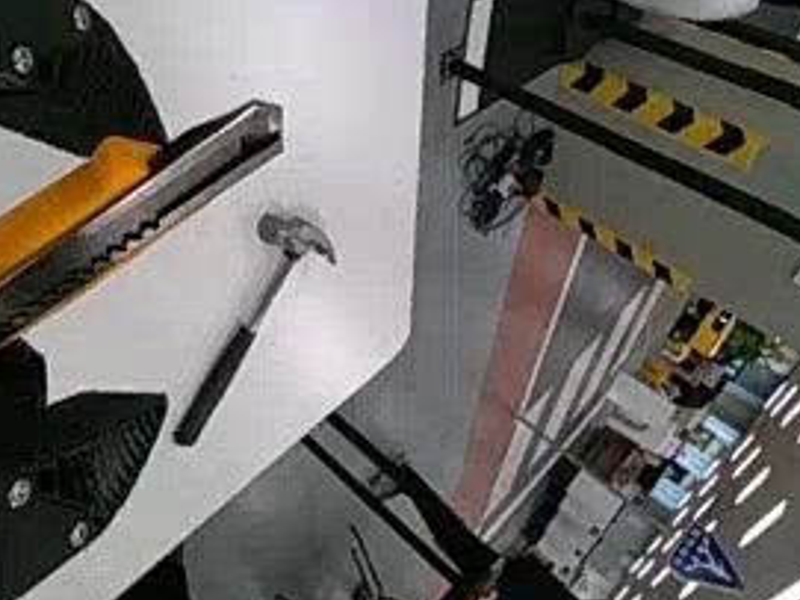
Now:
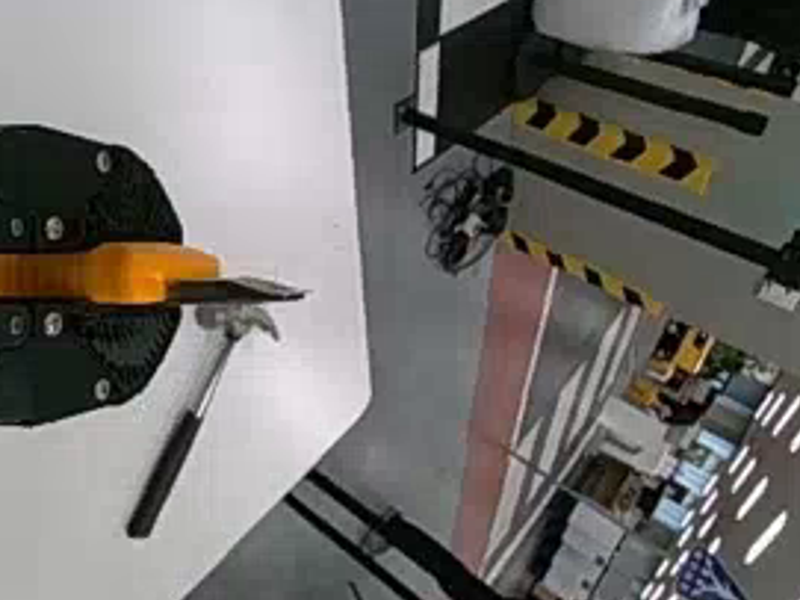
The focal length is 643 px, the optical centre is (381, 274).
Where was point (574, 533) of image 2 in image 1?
[571, 502]
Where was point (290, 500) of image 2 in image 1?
[305, 438]
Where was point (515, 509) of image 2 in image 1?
[516, 473]
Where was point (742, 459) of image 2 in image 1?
[746, 447]
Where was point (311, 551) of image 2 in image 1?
[319, 492]
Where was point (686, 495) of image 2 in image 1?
[685, 476]
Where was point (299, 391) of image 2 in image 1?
[345, 321]
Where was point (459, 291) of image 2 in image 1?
[487, 251]
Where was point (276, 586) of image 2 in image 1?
[282, 522]
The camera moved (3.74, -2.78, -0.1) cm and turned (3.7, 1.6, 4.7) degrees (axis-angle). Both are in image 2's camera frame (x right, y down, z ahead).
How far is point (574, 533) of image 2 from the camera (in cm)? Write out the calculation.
Same point in image 1: (571, 502)
Lens distortion: small
Without the rotation = (571, 502) rotated by (-3.7, -1.6, -4.7) degrees = (576, 532)
Disparity in x = 576 - 574 = 2 px, too small to triangulate
Depth ≈ 952.3 cm
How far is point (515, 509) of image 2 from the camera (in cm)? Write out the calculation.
Same point in image 1: (516, 473)
Lens distortion: small
Without the rotation = (516, 473) rotated by (-3.7, -1.6, -4.7) degrees = (518, 507)
Disparity in x = 518 - 515 = 3 px, too small to triangulate
Depth ≈ 705.9 cm
